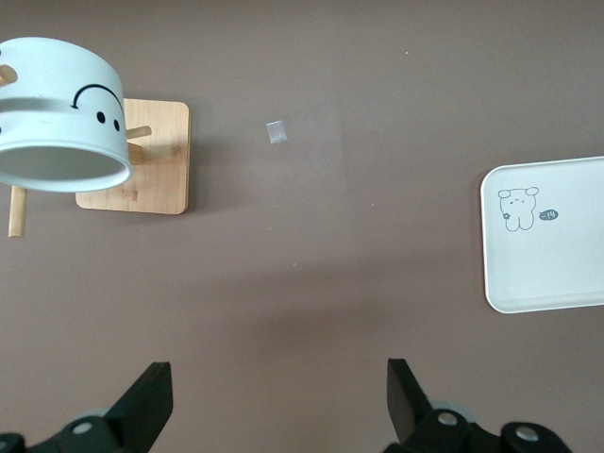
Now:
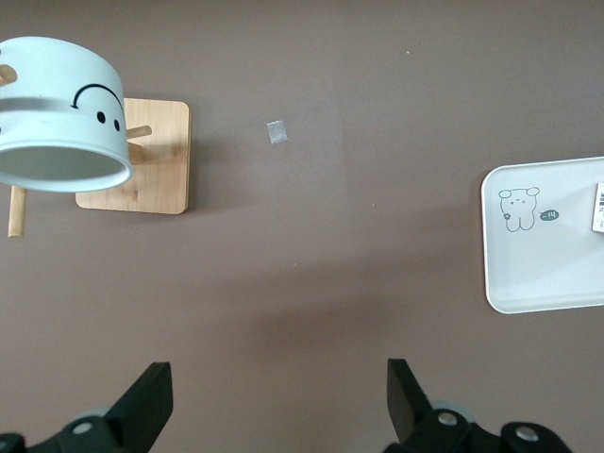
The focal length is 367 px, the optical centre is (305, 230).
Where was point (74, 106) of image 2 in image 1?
[73, 106]
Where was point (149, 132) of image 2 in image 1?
[149, 132]
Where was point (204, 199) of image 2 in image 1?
[203, 199]
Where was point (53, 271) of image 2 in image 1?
[53, 271]
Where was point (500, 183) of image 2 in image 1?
[499, 183]
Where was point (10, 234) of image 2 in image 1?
[11, 234]
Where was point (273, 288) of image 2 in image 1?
[273, 288]
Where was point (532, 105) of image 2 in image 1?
[531, 105]
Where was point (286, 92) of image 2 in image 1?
[285, 93]
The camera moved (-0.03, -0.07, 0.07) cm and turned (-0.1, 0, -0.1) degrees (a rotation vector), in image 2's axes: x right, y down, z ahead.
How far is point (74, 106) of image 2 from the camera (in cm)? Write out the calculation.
Same point in image 1: (73, 106)
Lens distortion: small
Without the rotation = (73, 106) rotated by (0.1, 0, 0.1) degrees = (73, 105)
Disparity in x = 73 - 74 = -1 px, too small to triangulate
Depth: about 25.0 cm
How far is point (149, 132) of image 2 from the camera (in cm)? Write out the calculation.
Same point in image 1: (149, 132)
Lens distortion: small
Without the rotation = (149, 132) rotated by (0.1, 0, 0.1) degrees = (149, 131)
Disparity in y = 131 - 132 = -1 px, too small to triangulate
Depth: about 38.6 cm
